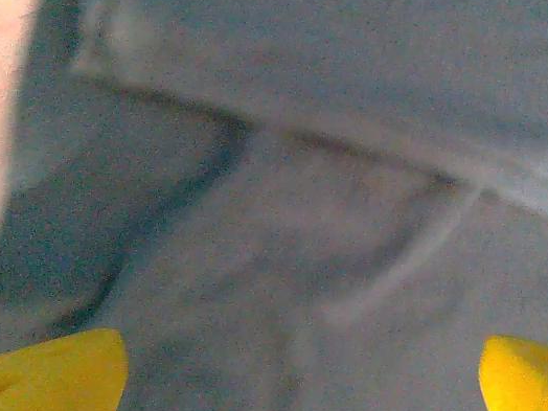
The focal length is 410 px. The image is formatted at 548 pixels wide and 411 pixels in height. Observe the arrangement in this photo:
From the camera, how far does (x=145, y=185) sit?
12.2 centimetres

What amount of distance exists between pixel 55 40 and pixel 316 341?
0.12 meters

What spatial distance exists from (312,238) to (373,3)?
0.277 ft

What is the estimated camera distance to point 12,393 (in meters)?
0.07

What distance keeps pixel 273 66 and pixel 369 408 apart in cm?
13.1

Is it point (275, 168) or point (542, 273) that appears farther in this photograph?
point (542, 273)

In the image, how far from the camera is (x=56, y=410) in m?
0.07

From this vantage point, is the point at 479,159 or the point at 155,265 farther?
the point at 479,159

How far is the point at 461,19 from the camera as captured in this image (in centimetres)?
15.0

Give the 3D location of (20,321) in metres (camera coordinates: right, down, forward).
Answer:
(-0.070, 0.032, 0.116)

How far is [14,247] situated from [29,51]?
0.172ft

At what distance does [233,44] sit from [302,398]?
0.403 ft

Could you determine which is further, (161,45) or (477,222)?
(477,222)

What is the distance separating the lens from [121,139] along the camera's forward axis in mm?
119

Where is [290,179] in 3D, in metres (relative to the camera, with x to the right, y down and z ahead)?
(0.006, -0.009, 0.136)

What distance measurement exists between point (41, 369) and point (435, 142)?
0.14 metres

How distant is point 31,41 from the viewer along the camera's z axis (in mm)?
110

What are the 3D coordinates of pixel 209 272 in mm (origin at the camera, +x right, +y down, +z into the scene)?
(-20, 21, 131)

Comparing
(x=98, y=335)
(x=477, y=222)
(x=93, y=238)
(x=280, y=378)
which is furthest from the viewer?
(x=477, y=222)

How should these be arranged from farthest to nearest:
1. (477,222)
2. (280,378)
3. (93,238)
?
(477,222) → (280,378) → (93,238)

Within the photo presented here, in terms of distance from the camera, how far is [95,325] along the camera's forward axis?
12.1cm

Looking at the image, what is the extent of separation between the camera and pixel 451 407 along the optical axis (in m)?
0.17

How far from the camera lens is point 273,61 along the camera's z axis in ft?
0.43
